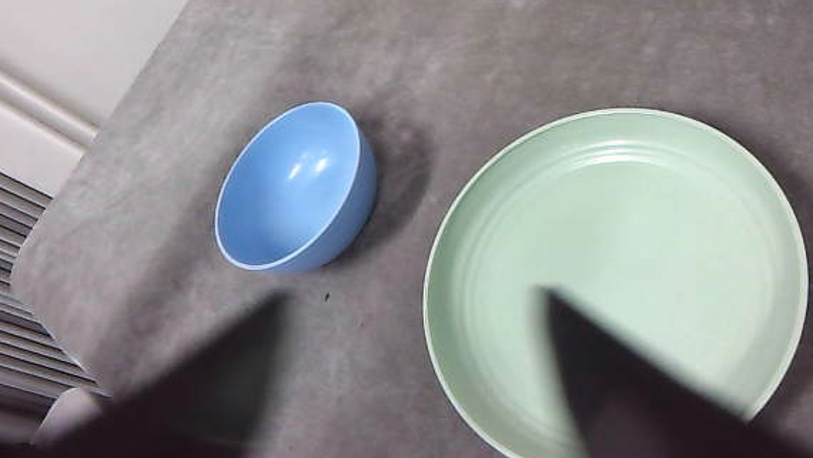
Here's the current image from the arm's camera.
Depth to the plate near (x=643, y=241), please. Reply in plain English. 355 millimetres from the camera.
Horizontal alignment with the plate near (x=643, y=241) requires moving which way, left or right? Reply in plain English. Right, I think.
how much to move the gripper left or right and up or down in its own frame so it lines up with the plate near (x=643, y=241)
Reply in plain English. It's 128 millimetres right and 101 millimetres down in the gripper's frame.
